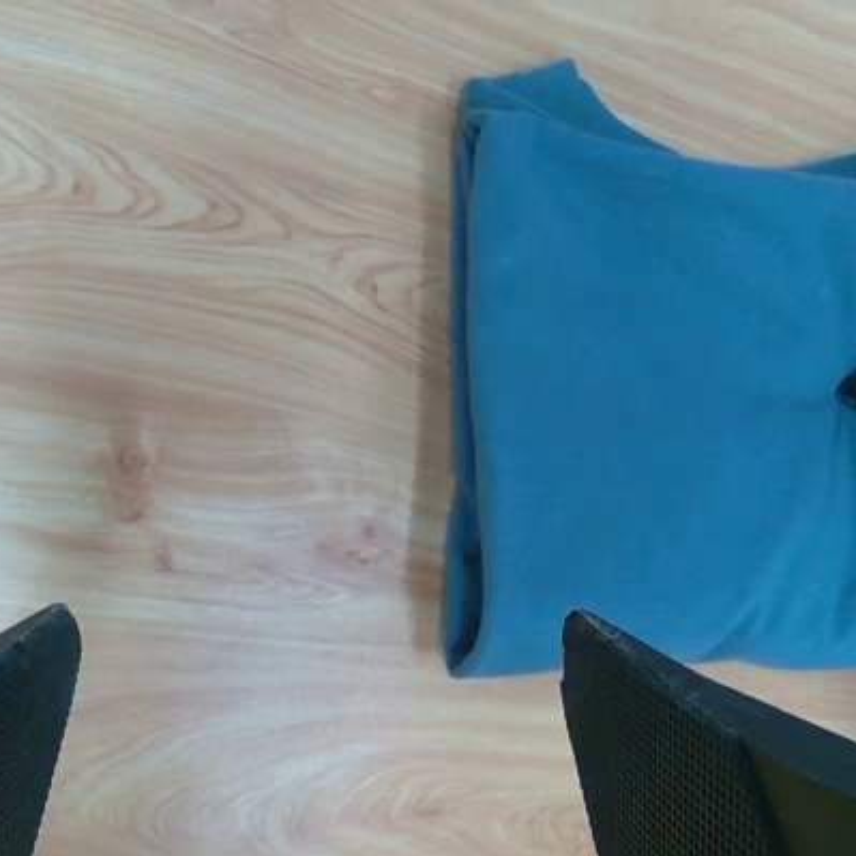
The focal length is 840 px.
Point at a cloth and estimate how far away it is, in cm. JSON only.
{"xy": [663, 312], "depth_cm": 32.9}
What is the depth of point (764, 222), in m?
0.34
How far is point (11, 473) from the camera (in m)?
0.28
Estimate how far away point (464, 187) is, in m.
0.31
